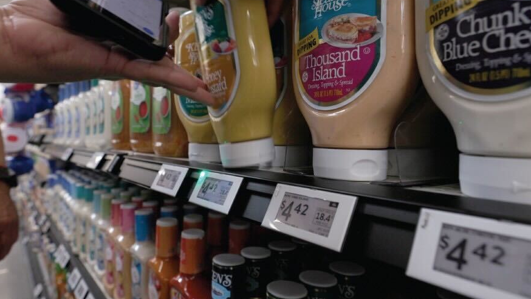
What's the range from the camera to the yellow mustard dressing bottle at 190,106? Tell me briefly.
It's roughly 19.5 inches from the lens.

In this picture, how far from the camera is the small sauce bottle at 111,246? Tell me briefly.
Maybe 27.2 inches.

Could you estimate how far the white bottle cap at 350,164 is from the camera? Tell me briefly.
Looks like 12.7 inches.

